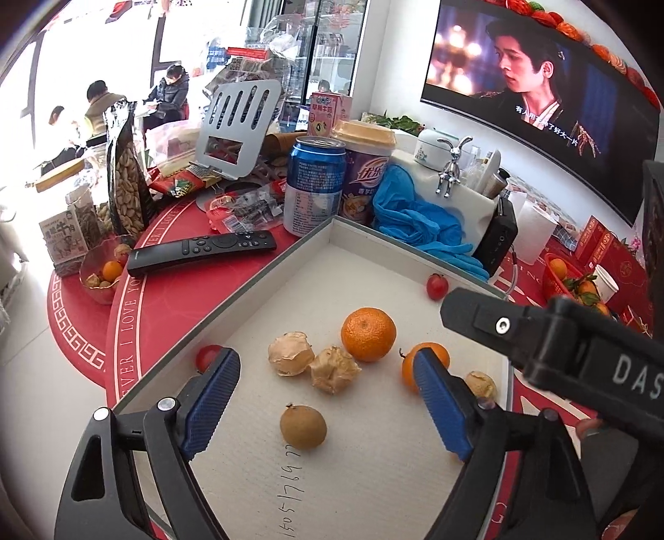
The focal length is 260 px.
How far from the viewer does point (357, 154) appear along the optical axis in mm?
256

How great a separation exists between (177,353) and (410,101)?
6.842 feet

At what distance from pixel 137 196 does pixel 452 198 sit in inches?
16.54

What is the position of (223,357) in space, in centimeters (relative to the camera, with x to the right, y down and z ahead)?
(-4.2, 3.0, 9.6)

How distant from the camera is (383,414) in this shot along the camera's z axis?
0.149 metres

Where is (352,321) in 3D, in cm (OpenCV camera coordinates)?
(1.8, 2.5, 16.8)

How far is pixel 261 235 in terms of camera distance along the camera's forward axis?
0.851 feet

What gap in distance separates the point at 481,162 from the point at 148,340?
40.8 cm

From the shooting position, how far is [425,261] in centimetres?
24.2

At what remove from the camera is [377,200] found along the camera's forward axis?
11.30 inches

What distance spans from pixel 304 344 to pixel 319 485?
8.7cm

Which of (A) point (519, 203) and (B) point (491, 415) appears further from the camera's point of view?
(A) point (519, 203)

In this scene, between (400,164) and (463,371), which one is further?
(400,164)

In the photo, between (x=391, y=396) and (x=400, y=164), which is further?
(x=400, y=164)

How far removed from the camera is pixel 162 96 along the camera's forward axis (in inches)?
62.57

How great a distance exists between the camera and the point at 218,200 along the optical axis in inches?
11.60

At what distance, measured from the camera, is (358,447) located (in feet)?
0.428

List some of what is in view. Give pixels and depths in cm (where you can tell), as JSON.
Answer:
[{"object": "blue can", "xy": [313, 187], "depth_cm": 24.4}, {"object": "brown longan", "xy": [303, 427], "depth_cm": 11.6}, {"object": "purple cup", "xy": [367, 174], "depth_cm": 27.3}, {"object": "small fruit bowl", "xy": [101, 273]}, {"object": "shallow white tray", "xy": [290, 266], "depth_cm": 22.3}, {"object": "remote", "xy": [203, 249], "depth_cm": 22.5}]
